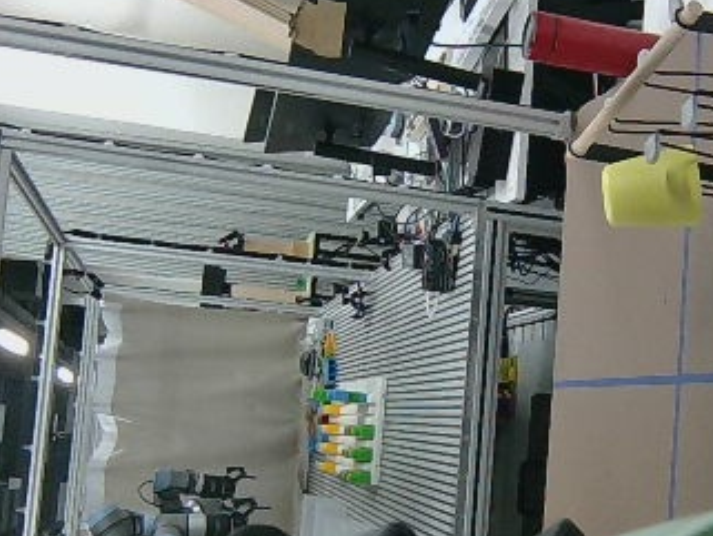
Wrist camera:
camera distance: the point at (578, 310) less than the point at (625, 512)? (Y/N)
N
I'd like the distance from the camera to the point at (432, 272). Use feet. Roughly is fine.
7 feet
Which one is closer up, the point at (611, 508) or the point at (707, 343)?
the point at (707, 343)
How far off is the point at (711, 85) from whoever took this picture? Use feet. Roughly is fine.
4 feet
Depth of the point at (665, 67) from the viewer? Use feet. Roughly is fine.
4 feet
Please give distance of the point at (611, 508) from the point at (707, 343). Use feet. Roughly is fine.
1 foot
